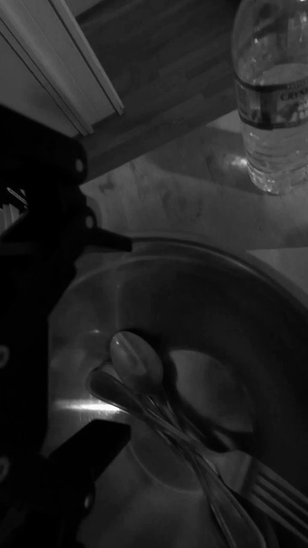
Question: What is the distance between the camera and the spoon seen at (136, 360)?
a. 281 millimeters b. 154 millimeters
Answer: a

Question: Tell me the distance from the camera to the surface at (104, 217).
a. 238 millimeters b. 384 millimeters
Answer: b

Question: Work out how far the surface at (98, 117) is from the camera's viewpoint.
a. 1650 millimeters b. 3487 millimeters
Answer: a

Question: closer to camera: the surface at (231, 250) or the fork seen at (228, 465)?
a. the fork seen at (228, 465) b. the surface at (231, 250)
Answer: b

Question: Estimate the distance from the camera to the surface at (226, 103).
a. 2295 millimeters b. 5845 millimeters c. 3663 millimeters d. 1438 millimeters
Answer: d

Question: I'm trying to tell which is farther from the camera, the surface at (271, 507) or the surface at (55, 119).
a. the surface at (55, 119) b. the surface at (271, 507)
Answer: a

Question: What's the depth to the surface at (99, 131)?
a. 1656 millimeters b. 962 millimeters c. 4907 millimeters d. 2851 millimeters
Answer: a

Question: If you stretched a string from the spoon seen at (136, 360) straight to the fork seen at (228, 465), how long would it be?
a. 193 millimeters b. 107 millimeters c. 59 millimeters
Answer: b

